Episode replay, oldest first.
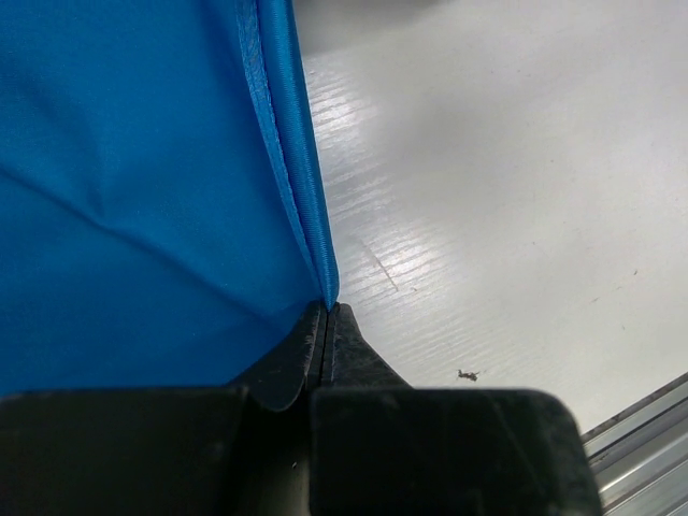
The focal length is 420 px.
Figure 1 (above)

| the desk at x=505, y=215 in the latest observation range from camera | 0.207 meters |
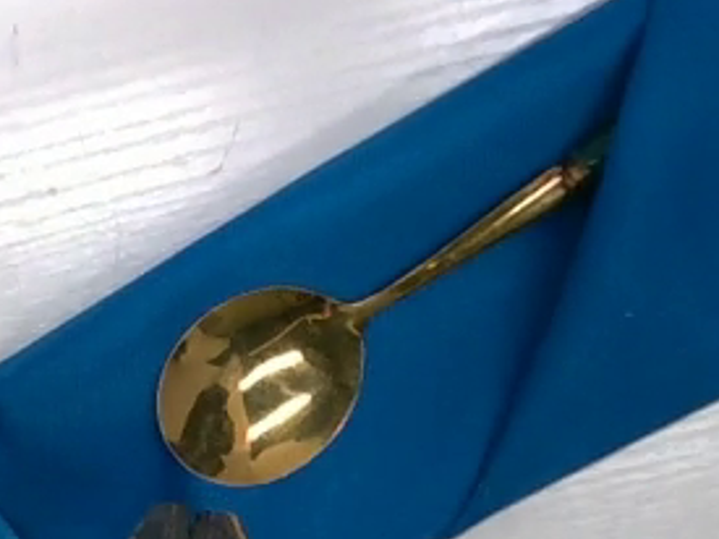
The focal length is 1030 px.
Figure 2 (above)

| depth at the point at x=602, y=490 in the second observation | 0.239 meters |
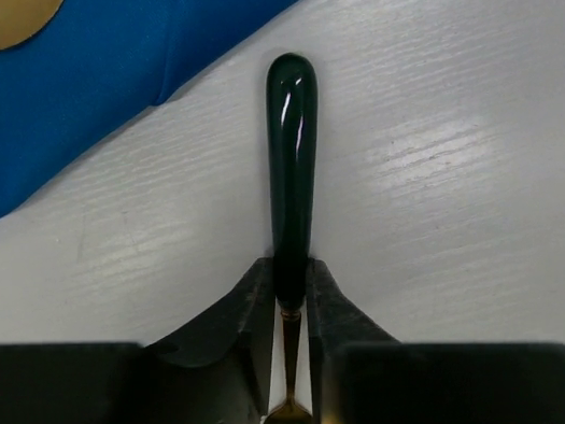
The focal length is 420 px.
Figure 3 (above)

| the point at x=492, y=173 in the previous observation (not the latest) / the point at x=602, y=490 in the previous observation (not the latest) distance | 0.079 meters |
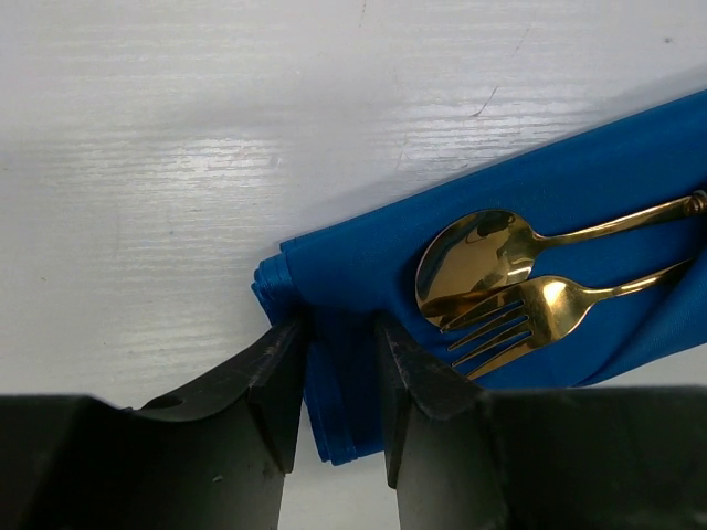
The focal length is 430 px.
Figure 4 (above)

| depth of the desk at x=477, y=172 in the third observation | 0.139 meters |
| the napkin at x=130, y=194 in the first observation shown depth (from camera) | 0.156 meters |
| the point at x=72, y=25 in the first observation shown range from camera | 0.146 meters |
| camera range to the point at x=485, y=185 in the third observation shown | 0.140 meters |
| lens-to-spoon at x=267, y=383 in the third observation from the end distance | 0.212 meters |
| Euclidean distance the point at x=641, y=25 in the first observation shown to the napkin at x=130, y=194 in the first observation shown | 0.257 meters |
